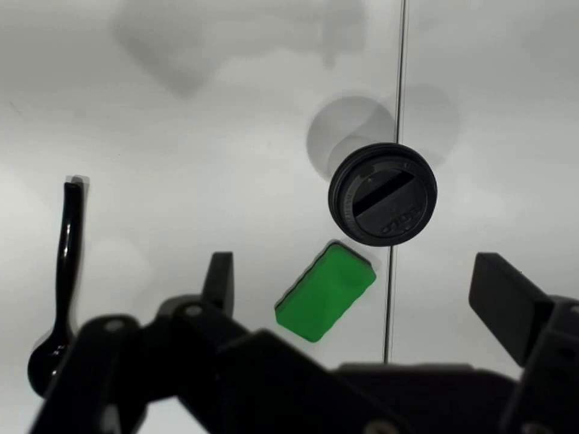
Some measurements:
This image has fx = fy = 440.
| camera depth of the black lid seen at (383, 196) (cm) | 31 |
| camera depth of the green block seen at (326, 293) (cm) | 44 |
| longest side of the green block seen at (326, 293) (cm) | 11 |
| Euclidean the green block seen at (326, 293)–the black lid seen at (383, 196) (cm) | 16 |
